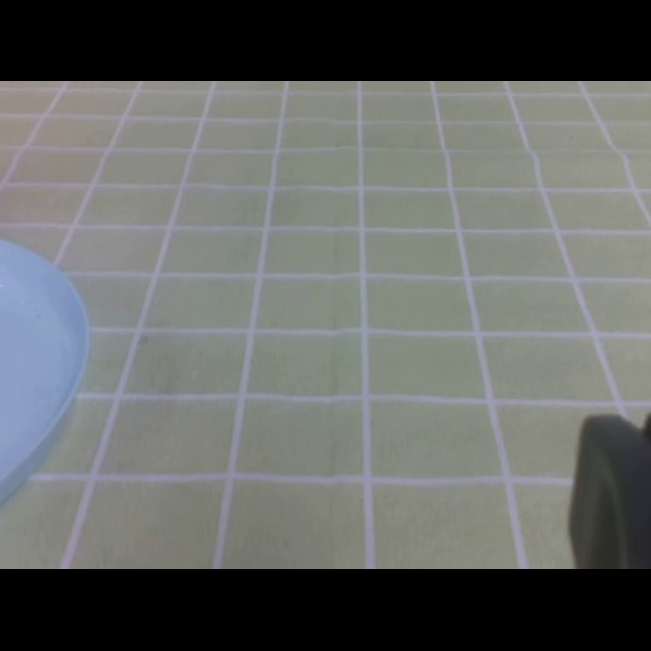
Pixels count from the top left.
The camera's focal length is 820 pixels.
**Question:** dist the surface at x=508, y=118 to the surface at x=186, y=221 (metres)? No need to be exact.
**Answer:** roughly 0.21 meters

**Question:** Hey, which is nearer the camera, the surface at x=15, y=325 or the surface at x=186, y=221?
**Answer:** the surface at x=15, y=325

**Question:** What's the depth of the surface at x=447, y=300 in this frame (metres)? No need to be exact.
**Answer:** roughly 0.36 meters

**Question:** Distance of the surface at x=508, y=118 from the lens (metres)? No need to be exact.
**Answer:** roughly 0.49 meters

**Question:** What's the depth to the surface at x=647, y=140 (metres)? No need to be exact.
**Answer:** roughly 0.47 meters

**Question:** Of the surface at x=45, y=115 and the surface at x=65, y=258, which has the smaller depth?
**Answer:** the surface at x=65, y=258

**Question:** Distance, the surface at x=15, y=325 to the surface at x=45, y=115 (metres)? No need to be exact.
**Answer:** roughly 0.20 meters

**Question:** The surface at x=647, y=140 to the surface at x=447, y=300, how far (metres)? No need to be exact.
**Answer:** roughly 0.19 meters

